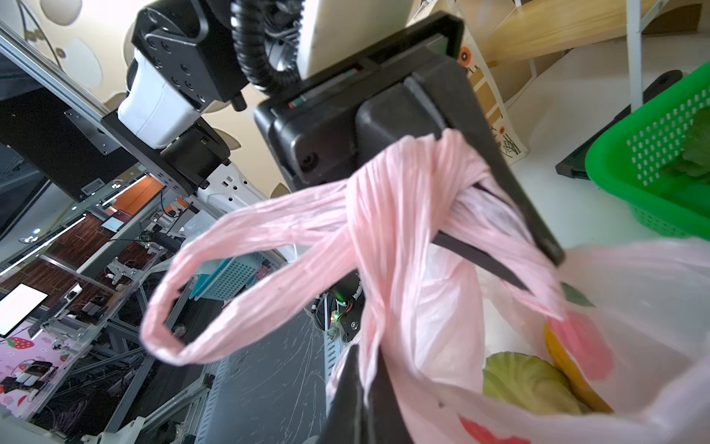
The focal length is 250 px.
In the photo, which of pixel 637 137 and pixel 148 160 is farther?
pixel 148 160

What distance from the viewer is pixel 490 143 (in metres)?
0.085

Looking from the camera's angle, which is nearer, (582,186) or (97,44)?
(582,186)

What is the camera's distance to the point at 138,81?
219 mm

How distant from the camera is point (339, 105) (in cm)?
8.6

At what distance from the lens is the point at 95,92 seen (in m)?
0.566

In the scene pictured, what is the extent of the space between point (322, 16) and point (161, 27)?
0.491 feet

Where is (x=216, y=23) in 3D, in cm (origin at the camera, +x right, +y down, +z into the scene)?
(-8.8, -10.8, 14.9)

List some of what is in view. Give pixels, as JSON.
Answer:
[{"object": "green cabbage", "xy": [526, 384]}]

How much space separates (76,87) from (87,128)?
0.165 m

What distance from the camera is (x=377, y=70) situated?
0.307 ft

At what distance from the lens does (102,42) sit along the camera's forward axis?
522 mm

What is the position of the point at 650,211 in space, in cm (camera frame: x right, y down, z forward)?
(26.1, -0.4, 22.6)

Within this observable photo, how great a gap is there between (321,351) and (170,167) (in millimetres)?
388

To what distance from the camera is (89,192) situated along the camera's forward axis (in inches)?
25.68

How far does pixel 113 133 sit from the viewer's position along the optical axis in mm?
306

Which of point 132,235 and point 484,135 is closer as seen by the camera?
point 484,135

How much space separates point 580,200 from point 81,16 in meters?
0.961
